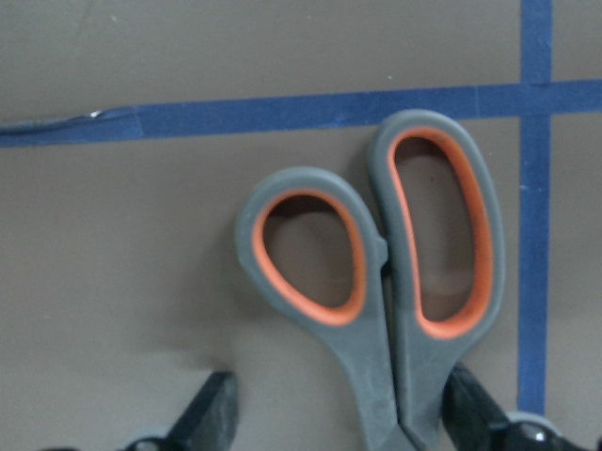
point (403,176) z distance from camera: 0.136 m
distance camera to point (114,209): 0.132 m
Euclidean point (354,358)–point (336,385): 0.017 m
